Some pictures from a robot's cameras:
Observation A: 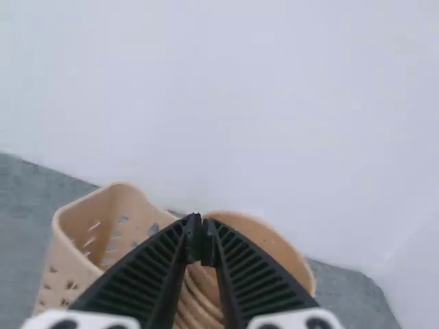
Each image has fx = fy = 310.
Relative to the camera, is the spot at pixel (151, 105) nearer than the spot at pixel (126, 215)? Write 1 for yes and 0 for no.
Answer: 0
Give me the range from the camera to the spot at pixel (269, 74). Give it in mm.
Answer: 400 mm.
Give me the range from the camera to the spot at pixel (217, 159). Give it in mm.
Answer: 463 mm.
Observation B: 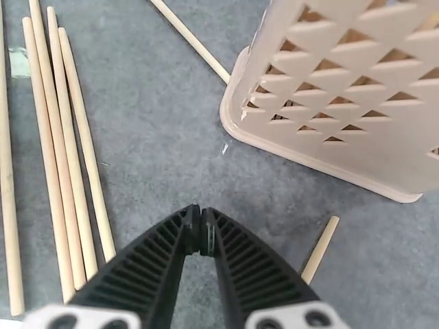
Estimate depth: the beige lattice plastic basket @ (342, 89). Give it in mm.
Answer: 121 mm.
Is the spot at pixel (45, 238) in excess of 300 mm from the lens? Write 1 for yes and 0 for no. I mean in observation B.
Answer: 0
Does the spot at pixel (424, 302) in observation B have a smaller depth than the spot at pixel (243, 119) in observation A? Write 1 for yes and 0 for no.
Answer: 1
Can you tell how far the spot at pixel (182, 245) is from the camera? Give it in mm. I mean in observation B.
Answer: 112 mm.
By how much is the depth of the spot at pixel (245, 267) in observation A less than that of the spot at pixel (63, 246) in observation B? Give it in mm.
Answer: 60 mm.
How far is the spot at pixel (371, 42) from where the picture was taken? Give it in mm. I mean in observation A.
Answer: 385 mm.
